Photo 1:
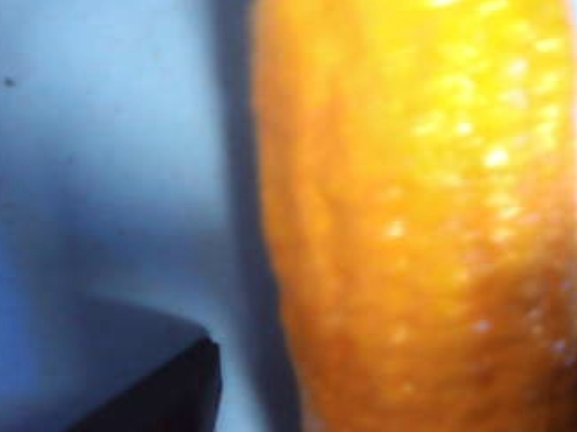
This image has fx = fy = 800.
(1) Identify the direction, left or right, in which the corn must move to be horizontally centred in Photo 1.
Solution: Left
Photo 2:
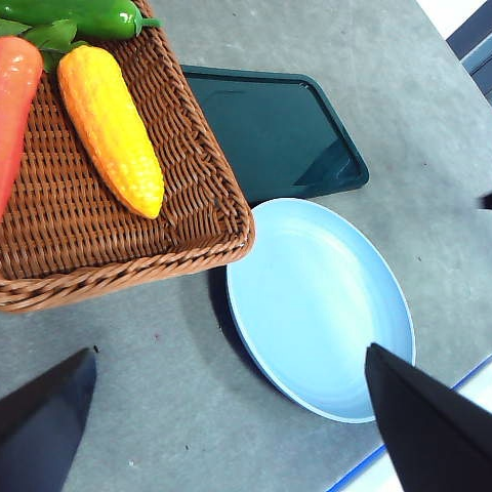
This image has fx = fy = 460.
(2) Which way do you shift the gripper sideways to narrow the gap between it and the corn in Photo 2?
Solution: Left
